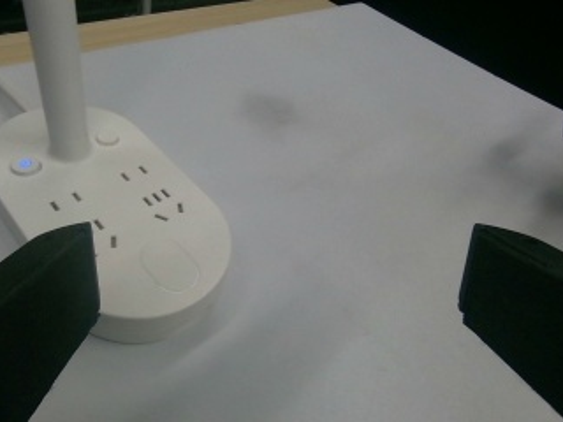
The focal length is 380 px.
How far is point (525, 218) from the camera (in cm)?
34.4
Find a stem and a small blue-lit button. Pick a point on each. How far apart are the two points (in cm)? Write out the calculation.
Stem: pixel (58, 80), depth ≈ 19.4 cm
Small blue-lit button: pixel (25, 164), depth ≈ 22.2 cm
Difference across the image ≈ 5.2 cm
Depth difference = 22.2 − 19.4 = 2.8 cm
Straight-line distance = √(difference across the image² + depth difference²) = √(5.2² + 2.8²) = 5.9 cm
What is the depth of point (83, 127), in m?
0.22
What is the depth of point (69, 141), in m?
0.22
